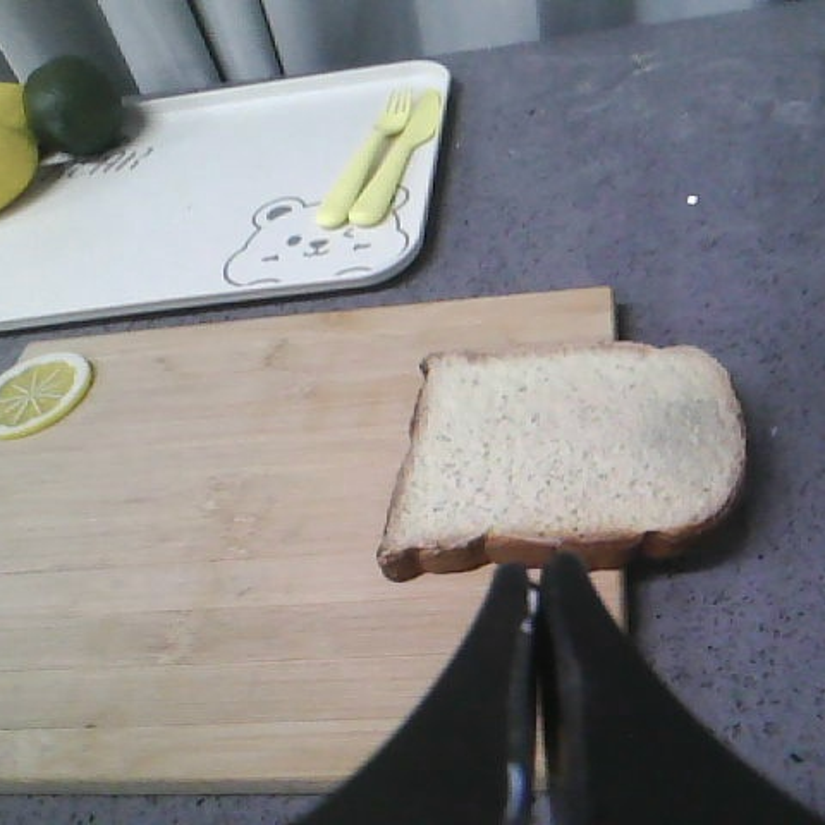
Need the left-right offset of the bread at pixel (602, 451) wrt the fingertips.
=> Looks like 2.3 cm right.
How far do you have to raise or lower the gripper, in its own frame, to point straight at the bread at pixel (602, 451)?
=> In the end effector's frame, the vertical correction needed to align with the bread at pixel (602, 451) is 6.6 cm down.
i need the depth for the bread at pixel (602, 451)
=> The camera is 33.0 cm from the bread at pixel (602, 451).
